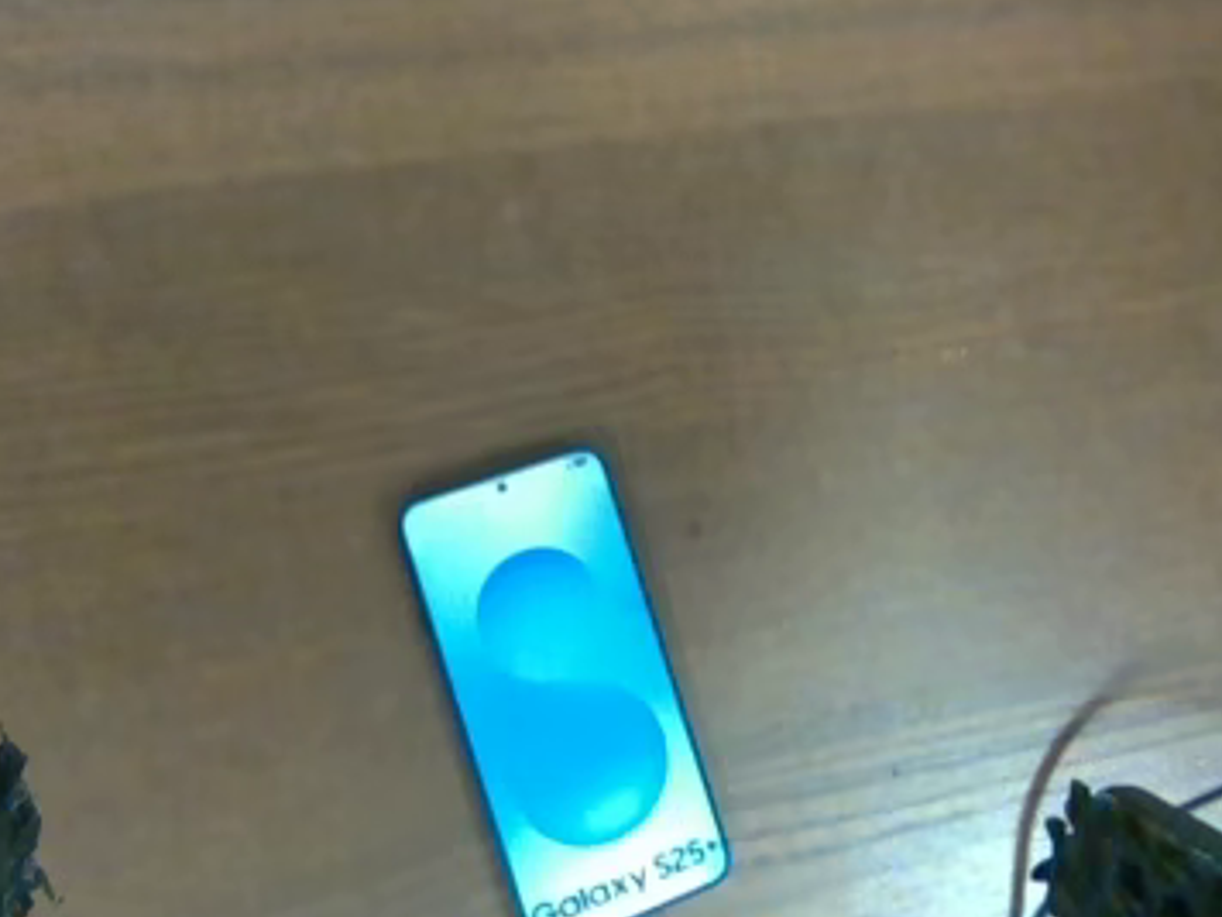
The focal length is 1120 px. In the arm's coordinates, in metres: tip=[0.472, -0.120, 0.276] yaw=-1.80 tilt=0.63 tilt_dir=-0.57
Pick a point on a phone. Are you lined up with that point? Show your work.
Phone: pixel (513, 540)
Where the gripper would land if lowered vertically: (356, 649)
Error right in the picture ~ 0.050 m
Error up in the picture ~ 0.036 m
Picture right, in the arm's axes = (cos(yaw), sin(yaw)) = (cos(-1.80), sin(-1.80)) = (-0.227, -0.974)
Picture up, in the arm's axes = (-sin(yaw), cos(yaw)) = (0.974, -0.227)
Move = error right * picture right + error up * picture up = 0.050 * (-0.227, -0.974) + 0.036 * (0.974, -0.227) = (0.024, -0.057) m
Target = tip + move = (0.472, -0.120) + (0.024, -0.057) = (0.496, -0.177) m
Distance to move = sqrt(0.024**2 + (-0.057)**2) = 0.062 m
Lined up (within 0.02 m)? 0.062 >= 0.02, so no
